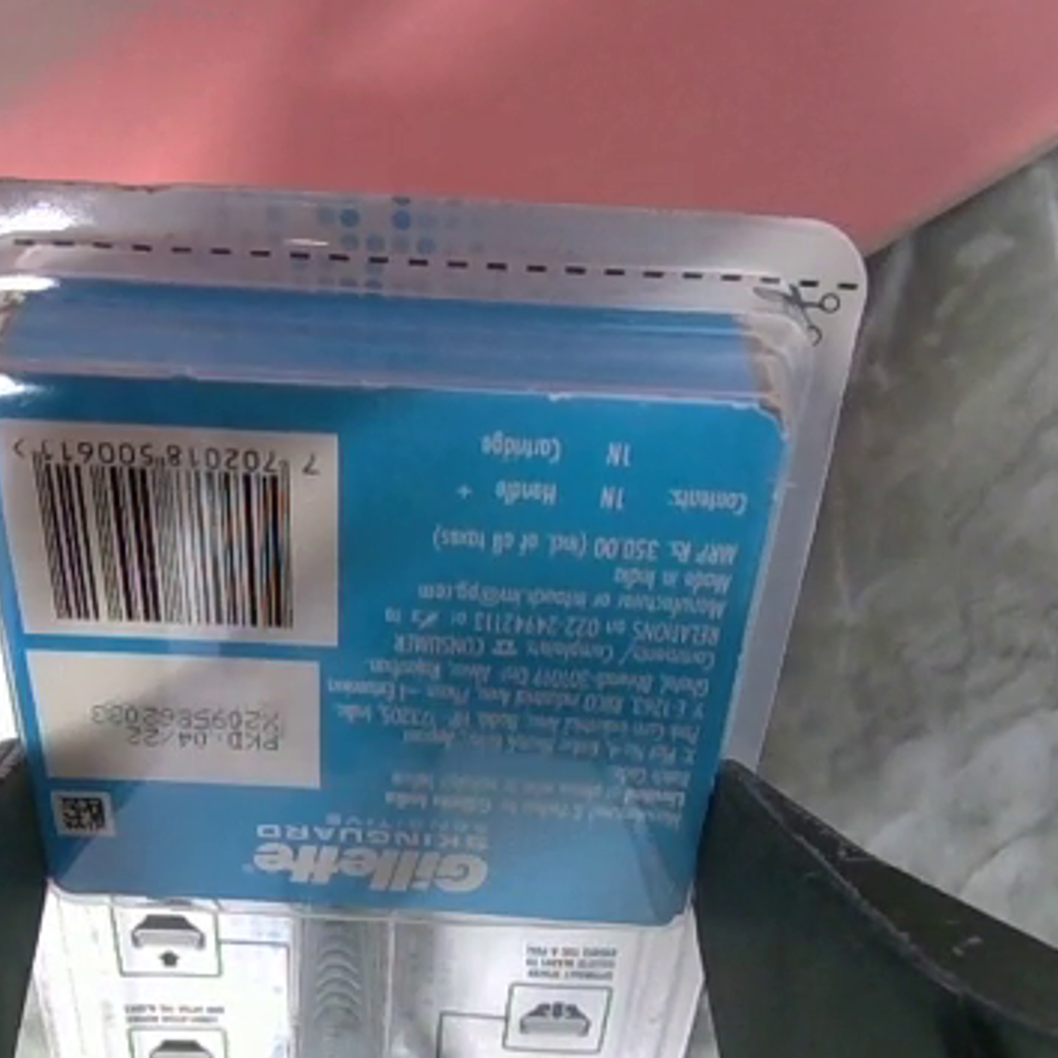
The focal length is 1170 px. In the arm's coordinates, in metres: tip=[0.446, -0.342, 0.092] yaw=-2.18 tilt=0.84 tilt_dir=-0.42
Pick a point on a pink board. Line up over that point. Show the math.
Pink board: at (856, 73)
Where the gripper would land: (383, 780)
Error right in the picture ≈ 0.061 m
Error up in the picture ≈ 0.100 m
Picture right, in the arm's axes = (cos(yaw), sin(yaw)) = (cos(-2.18), sin(-2.18)) = (-0.572, -0.820)
Picture up, in the arm's axes = (-sin(yaw), cos(yaw)) = (0.820, -0.572)
Move = error right × picture right + error up × picture up = 0.061 × (-0.572, -0.820) + 0.100 × (0.820, -0.572) = (0.047, -0.107) m
Goal = tip + move = (0.446, -0.342) + (0.047, -0.107) = (0.493, -0.449) m
Length of the move = √(0.047² + (-0.107)²) = 0.117 m
Already lined up (within 0.02 m)? 0.117 ≥ 0.02, so no
